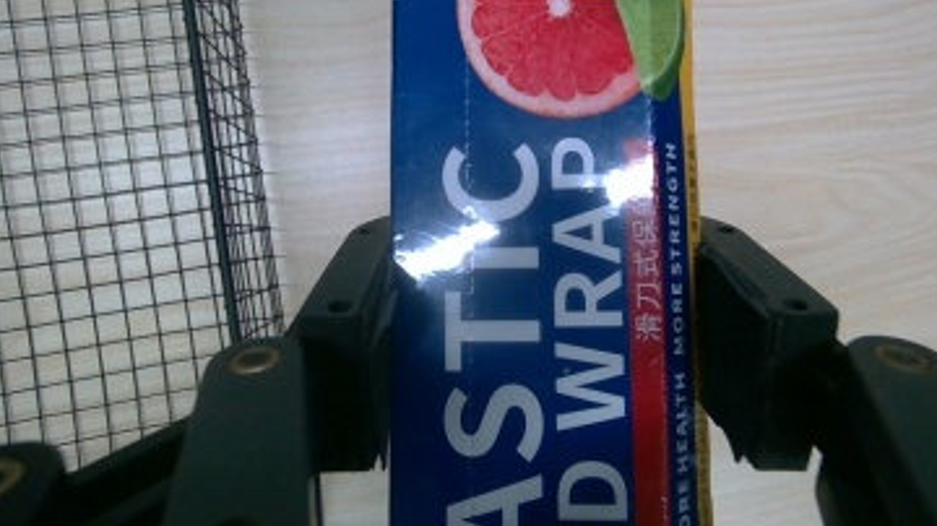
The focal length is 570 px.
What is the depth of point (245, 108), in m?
0.256
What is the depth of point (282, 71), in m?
0.258
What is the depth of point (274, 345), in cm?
6.9
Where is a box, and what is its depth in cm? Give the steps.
Position in the image: (550, 425)
Endpoints: (394, 221), (696, 221)
Size in the image = 696 - 394 = 302 px
Physical size ≈ 4.5 cm
Distance = focal length × physical size / size in the image = 570 × 4.5 / 302 = 8.5 cm
